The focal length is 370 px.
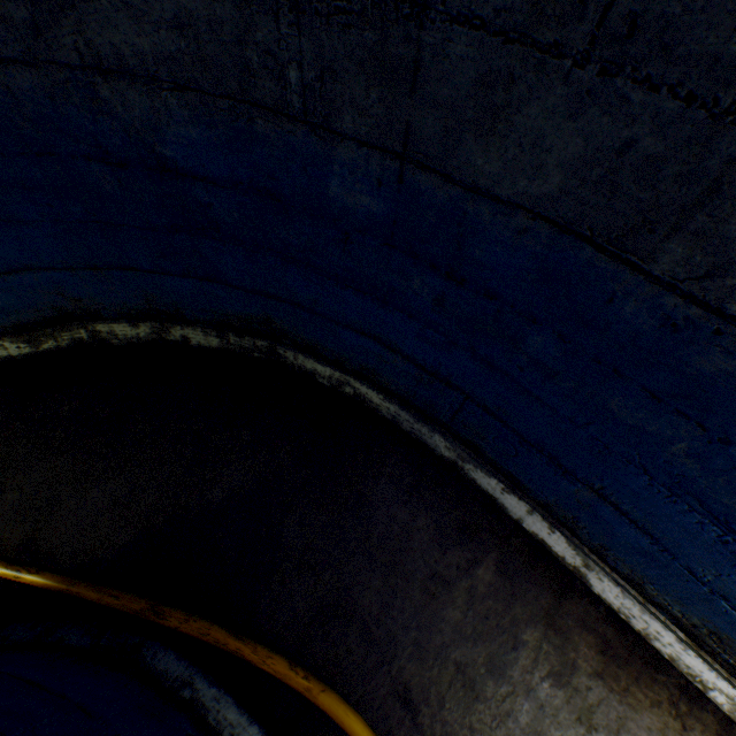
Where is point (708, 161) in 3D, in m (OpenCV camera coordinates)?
(0.69, -0.42, 0.75)

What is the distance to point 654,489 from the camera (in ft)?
4.51

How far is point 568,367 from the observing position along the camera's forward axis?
1307 millimetres

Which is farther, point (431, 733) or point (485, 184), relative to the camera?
point (431, 733)

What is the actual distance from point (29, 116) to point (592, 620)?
3.43 metres

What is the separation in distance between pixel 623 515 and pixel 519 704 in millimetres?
1020

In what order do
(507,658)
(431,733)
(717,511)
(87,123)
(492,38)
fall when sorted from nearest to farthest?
(492,38), (717,511), (87,123), (431,733), (507,658)

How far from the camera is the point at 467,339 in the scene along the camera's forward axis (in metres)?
1.56

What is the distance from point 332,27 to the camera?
3.20ft

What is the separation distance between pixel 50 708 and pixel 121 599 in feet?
2.37

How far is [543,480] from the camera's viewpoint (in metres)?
1.84

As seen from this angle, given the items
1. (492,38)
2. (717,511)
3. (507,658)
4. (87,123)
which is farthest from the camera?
(507,658)

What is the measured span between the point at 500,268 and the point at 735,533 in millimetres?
1188

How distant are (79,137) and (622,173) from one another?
1.95m

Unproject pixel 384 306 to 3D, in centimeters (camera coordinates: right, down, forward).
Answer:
(8, -29, 173)

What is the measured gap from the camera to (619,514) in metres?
1.60

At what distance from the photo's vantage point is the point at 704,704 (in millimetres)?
1763

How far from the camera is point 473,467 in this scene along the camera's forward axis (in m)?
2.18

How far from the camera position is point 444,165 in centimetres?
109

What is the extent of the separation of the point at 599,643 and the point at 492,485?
88cm

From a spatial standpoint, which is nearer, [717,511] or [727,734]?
[717,511]

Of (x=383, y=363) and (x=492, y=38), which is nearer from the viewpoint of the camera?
(x=492, y=38)

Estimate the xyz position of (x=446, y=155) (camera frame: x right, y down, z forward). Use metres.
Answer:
(0.23, -0.62, 1.07)
